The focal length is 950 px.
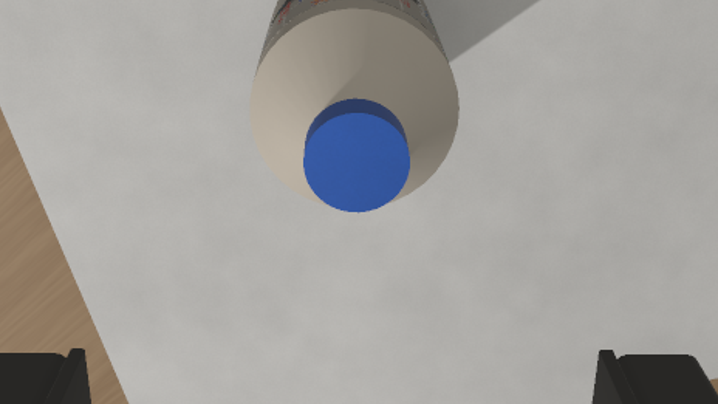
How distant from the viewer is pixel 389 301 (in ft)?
1.48

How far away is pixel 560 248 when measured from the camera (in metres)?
0.44

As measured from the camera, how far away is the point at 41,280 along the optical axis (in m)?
0.45

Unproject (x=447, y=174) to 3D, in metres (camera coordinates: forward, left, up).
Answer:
(0.427, -0.040, 0.012)

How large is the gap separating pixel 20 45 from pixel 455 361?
0.25m

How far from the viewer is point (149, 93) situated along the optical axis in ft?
1.34

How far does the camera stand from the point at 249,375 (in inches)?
18.41

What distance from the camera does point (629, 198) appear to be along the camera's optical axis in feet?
1.42

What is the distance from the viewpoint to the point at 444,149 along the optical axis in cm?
30.9

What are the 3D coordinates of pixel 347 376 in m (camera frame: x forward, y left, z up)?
(0.469, 0.006, -0.087)

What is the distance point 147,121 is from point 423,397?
0.19 meters

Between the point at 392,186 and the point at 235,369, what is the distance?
22.6 cm

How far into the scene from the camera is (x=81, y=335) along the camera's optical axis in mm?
459

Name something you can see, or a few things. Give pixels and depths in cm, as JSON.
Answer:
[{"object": "bottle", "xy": [353, 87], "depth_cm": 27.8}]
